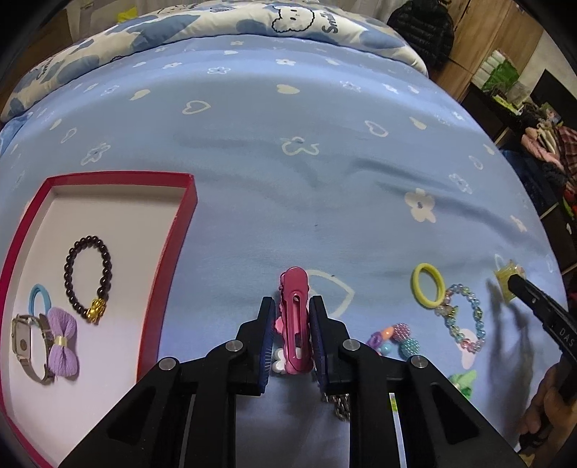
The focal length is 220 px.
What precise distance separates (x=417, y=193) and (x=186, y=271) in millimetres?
228

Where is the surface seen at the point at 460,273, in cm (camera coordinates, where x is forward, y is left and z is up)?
(16.3, -16.3, -3.5)

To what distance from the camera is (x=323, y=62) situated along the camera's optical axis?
400 mm

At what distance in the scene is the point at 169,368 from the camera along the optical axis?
0.199 ft

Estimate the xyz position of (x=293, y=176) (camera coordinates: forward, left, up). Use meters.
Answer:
(0.187, -0.004, 0.049)

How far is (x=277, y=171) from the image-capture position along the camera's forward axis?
0.187 m

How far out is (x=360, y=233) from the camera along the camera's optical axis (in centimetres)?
16.8

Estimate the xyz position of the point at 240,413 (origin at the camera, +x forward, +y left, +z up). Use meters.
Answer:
(0.093, 0.027, -0.100)

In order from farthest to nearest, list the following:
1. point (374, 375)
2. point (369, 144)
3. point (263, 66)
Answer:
point (263, 66)
point (369, 144)
point (374, 375)

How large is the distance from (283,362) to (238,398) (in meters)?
0.037

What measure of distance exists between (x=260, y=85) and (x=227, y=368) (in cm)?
34.7

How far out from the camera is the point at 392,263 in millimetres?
159

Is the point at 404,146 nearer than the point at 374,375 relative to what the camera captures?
No

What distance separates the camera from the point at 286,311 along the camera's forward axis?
0.113 meters

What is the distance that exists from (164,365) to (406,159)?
0.975ft

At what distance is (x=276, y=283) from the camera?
0.455 feet

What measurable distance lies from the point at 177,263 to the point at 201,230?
2.9 centimetres

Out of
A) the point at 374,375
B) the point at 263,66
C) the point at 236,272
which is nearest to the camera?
the point at 374,375

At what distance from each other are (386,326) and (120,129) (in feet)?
1.157

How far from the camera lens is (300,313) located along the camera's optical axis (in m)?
0.112

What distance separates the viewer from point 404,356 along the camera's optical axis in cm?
12.0

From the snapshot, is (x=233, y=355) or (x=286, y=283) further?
(x=286, y=283)
